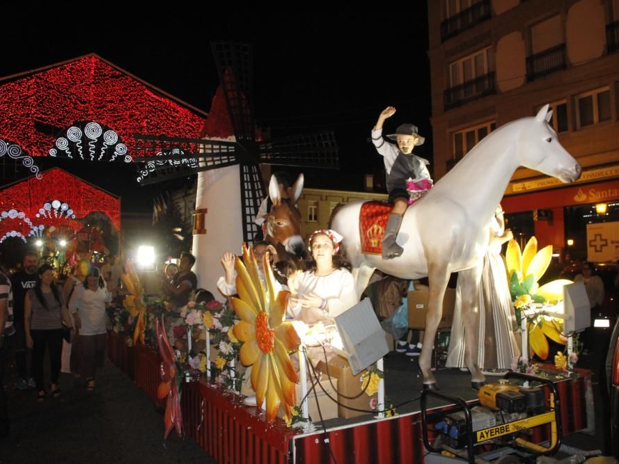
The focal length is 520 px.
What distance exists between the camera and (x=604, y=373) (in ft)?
14.4

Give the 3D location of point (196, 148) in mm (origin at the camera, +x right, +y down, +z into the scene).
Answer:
(-2384, -1755, 10970)

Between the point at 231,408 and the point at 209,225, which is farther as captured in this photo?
the point at 209,225

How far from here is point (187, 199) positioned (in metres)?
28.9

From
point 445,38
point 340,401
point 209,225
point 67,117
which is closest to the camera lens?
point 340,401

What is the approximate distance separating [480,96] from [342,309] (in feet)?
55.0

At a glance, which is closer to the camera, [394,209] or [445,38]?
[394,209]

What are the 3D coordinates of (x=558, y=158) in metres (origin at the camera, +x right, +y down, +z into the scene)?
(2.25, -0.67, 4.66)

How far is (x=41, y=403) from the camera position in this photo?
754cm

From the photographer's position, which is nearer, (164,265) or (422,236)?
(422,236)

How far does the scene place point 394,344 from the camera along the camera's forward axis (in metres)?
8.34

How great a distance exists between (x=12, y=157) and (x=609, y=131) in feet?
55.2

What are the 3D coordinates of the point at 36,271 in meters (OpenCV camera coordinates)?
(-4.16, 0.60, 8.00)

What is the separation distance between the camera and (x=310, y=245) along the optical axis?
4743 millimetres

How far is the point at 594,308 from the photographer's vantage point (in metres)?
10.0

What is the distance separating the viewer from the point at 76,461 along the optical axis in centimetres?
530

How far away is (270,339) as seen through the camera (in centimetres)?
366

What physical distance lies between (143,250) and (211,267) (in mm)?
14119

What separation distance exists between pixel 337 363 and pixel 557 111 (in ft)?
52.2

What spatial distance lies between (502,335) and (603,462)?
2.29 metres

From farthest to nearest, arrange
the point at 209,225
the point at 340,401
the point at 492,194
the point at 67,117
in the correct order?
the point at 67,117
the point at 209,225
the point at 492,194
the point at 340,401

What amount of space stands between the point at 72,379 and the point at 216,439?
548cm

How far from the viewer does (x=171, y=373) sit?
5926 mm
